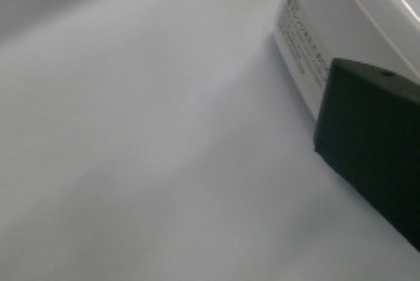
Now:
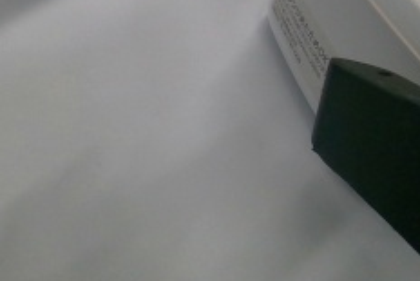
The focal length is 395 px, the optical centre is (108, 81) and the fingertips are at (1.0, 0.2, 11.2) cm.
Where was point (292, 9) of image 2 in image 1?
[296, 25]
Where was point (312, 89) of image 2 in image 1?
[314, 99]
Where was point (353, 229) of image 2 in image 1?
[348, 228]
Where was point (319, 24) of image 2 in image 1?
[321, 38]
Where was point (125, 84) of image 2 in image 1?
[134, 92]
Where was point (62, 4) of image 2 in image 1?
[78, 15]
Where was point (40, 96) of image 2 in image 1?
[52, 103]
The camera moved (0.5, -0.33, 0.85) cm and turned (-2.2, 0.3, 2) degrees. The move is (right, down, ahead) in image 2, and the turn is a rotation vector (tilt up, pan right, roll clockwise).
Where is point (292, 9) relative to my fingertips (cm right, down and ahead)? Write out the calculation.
Same point in image 1: (296, 25)
Lens distortion: small
Corrected for the turn = (296, 25) rotated by (2.2, -0.3, -2) degrees = (292, 3)
Shift in y = 3 - 9 = -6 px, too small to triangulate
Estimated depth ≈ 13.5 cm
Right of the camera = (x - centre x) · depth / focal length = (292 - 108) · 13.5 / 395 = 6.3 cm
Down from the camera = (y - centre y) · depth / focal length = (9 - 81) · 13.5 / 395 = -2.5 cm
Offset = (right, down, depth) - fingertips = (6.3, -2.5, 13.5) - (1.0, 0.2, 11.2) = (5.3, -2.7, 2.3) cm
Between the fingers? no
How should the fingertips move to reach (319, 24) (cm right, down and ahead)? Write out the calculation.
Same point in image 1: (321, 38)
Lens distortion: small
Corrected for the turn = (321, 38) rotated by (2.2, -0.3, -2) degrees = (318, 15)
Shift in y = 15 - 24 = -9 px, too small to triangulate
Estimated depth ≈ 12.3 cm
Right of the camera = (x - centre x) · depth / focal length = (319 - 108) · 12.3 / 395 = 6.6 cm
Down from the camera = (y - centre y) · depth / focal length = (24 - 81) · 12.3 / 395 = -1.8 cm
Offset = (right, down, depth) - fingertips = (6.6, -1.8, 12.3) - (1.0, 0.2, 11.2) = (5.6, -2.0, 1.1) cm
Between the fingers? no
